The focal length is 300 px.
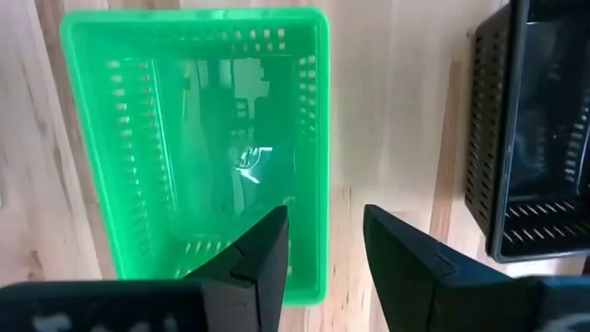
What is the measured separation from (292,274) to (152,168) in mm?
111

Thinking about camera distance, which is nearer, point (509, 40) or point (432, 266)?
point (432, 266)

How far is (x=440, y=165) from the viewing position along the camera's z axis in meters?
0.23

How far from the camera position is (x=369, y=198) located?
0.23 metres

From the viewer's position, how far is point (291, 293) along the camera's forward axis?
175 millimetres

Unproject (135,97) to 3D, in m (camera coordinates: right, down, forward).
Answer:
(-0.094, -0.040, 0.171)

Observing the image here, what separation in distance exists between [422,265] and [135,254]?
16.1 cm

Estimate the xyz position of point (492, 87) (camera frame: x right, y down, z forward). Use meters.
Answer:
(0.114, -0.047, 0.176)

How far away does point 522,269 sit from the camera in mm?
259

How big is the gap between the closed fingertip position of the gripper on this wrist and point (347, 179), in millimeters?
120

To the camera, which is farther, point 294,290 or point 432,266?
point 294,290

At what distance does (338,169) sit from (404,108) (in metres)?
0.06

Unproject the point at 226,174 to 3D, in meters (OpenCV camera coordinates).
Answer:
(-0.053, 0.005, 0.218)

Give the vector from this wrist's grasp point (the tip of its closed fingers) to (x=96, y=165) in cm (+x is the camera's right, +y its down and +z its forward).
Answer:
(-10.6, -1.9, 3.0)

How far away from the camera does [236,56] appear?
0.631ft

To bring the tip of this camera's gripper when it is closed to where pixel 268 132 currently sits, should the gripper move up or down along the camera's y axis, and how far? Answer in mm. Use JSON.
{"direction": "up", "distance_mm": 43}

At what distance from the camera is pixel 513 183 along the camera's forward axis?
22.9cm

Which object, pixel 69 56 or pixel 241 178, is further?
pixel 241 178

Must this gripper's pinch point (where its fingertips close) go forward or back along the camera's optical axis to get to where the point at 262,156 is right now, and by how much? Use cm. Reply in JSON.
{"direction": "forward", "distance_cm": 10.6}

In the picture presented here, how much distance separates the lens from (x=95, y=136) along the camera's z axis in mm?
137

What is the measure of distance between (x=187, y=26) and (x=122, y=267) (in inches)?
4.98

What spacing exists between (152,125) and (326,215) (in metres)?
0.13

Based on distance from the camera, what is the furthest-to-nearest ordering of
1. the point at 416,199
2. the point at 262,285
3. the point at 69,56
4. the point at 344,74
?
the point at 416,199, the point at 344,74, the point at 69,56, the point at 262,285

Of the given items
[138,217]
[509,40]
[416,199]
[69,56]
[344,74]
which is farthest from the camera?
[416,199]

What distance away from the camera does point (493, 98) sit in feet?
0.58

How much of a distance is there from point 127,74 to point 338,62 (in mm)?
129

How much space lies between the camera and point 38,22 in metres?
0.18
